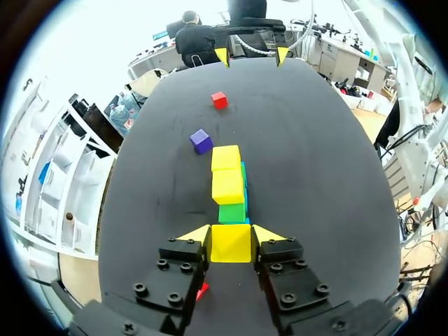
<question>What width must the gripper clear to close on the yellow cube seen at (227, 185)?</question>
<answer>About 3.1cm</answer>
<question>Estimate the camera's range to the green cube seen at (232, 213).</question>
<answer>About 16.2cm</answer>
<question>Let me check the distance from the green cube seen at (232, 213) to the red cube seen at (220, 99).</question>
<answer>About 27.5cm</answer>
